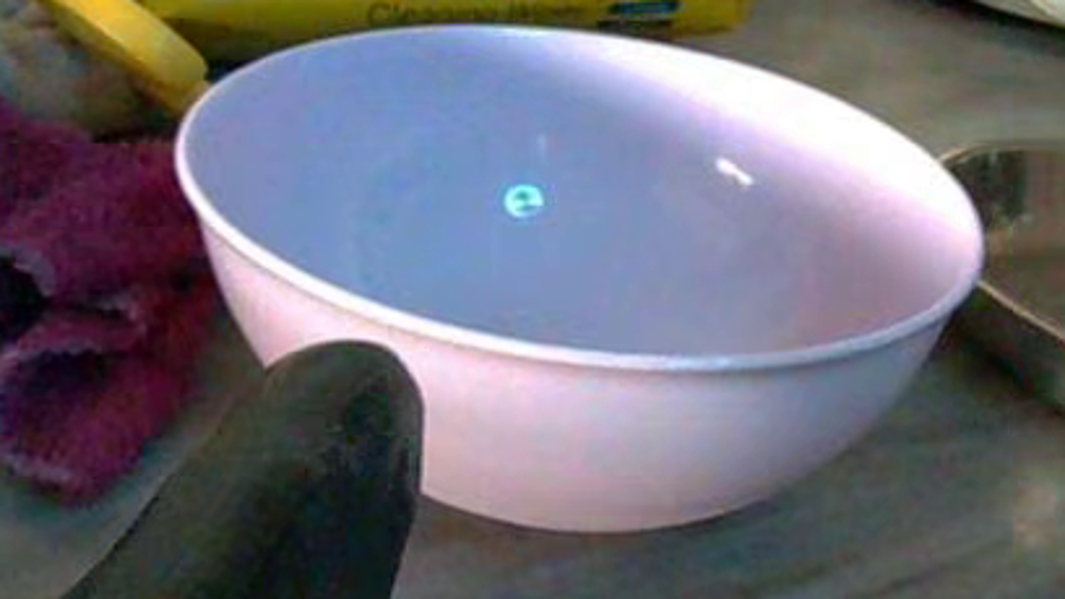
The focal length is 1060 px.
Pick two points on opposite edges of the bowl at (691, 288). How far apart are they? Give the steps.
Real size: about 11.3 cm
Opposite edges: (209, 254), (954, 307)
Size in pixels = sqrt((954 - 209)^2 + (307 - 254)^2) = 747 px
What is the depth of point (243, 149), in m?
0.184
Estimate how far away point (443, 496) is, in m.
0.168
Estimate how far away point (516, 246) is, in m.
0.246
